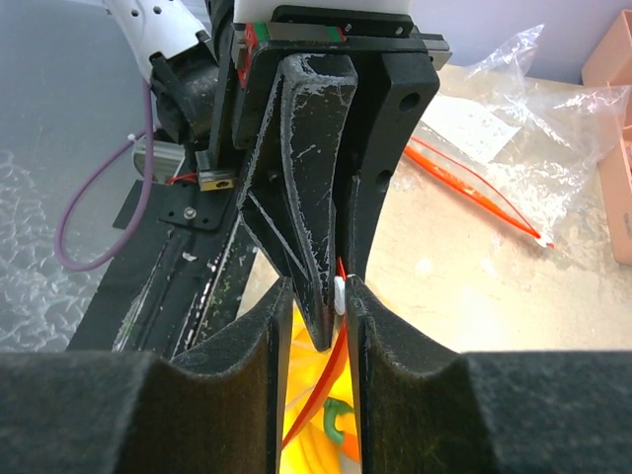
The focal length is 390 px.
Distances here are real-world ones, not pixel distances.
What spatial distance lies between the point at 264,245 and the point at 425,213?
11.92 inches

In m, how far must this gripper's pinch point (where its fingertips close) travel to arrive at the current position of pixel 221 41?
0.112

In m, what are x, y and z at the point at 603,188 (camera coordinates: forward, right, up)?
(0.463, 0.340, 0.065)

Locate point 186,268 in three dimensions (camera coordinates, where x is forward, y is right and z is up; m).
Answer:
(0.409, -0.144, -0.027)

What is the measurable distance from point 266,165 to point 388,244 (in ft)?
0.962

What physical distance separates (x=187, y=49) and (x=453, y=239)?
326 mm

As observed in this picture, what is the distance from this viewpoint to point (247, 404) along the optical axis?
0.062 m

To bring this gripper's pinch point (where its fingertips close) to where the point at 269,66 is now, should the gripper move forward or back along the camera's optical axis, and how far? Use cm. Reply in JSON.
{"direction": "back", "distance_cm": 3.9}

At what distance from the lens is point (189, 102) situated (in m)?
0.337

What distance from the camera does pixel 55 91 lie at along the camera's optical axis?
0.522 meters

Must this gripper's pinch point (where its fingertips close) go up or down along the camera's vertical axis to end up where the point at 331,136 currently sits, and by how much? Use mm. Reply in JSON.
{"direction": "up", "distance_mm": 50}

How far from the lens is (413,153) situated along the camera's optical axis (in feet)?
1.547

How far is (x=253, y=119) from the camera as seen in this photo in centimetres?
13.1

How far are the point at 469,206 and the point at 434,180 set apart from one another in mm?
52

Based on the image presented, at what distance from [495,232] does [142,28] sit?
40.3cm

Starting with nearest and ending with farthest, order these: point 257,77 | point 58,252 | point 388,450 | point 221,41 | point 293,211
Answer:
point 388,450 → point 257,77 → point 293,211 → point 221,41 → point 58,252

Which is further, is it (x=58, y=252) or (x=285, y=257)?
(x=58, y=252)

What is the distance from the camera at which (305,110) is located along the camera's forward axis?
0.113 meters

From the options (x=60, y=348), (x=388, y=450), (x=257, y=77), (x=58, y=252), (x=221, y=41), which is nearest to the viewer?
(x=388, y=450)

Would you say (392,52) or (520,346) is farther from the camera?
(520,346)

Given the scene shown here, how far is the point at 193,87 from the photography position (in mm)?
337

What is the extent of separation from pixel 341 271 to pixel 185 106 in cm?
25.4

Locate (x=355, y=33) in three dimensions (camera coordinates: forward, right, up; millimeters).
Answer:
(124, 11, 68)

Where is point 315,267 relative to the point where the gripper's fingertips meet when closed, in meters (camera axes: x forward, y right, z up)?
(0.003, -0.002, 0.006)

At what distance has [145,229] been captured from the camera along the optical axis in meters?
0.425

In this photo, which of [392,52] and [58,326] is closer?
[392,52]

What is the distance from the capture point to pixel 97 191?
44.8 centimetres
